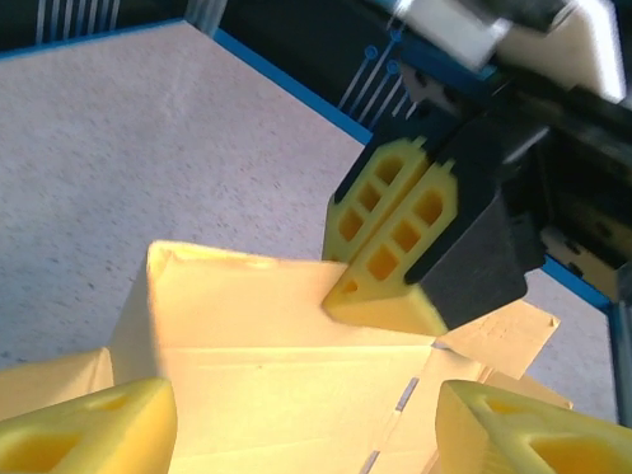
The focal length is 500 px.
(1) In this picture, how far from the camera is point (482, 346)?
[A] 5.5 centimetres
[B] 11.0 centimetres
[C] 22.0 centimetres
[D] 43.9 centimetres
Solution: C
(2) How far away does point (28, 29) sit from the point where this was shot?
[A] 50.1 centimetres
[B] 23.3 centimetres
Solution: A
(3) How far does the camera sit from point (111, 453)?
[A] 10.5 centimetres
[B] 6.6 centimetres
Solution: B
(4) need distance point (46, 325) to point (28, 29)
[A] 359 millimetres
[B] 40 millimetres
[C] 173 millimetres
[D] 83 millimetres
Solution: A
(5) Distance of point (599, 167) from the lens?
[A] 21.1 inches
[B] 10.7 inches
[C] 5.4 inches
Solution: C
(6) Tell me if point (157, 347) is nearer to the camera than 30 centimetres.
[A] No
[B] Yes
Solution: B
